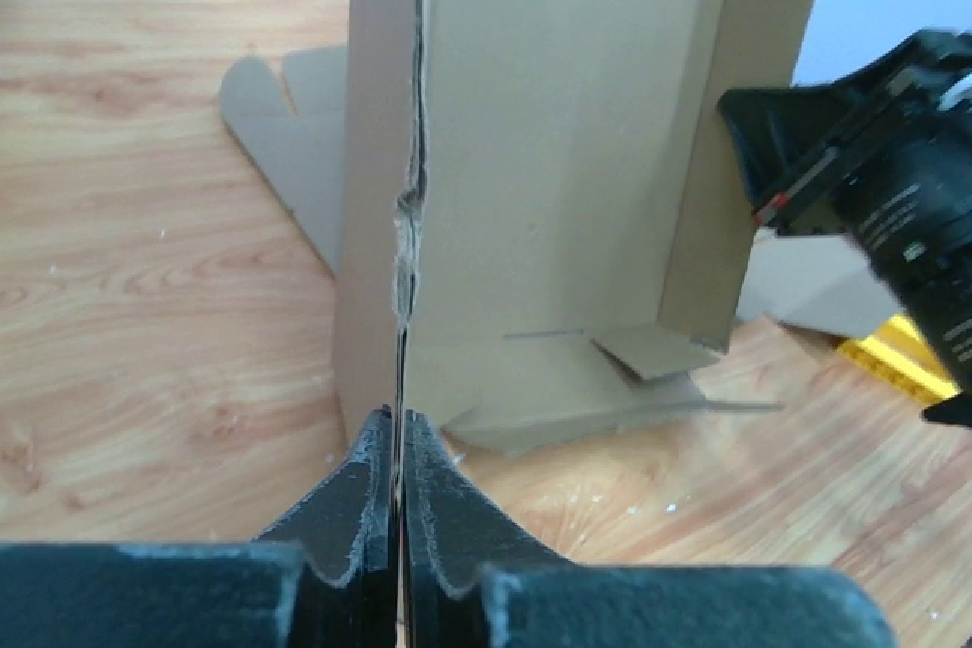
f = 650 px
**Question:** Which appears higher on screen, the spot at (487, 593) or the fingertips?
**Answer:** the fingertips

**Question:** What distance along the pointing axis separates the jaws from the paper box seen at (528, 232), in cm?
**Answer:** 20.8 cm

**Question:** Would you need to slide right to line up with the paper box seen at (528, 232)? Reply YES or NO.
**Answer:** YES

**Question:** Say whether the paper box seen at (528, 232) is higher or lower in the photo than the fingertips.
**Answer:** higher

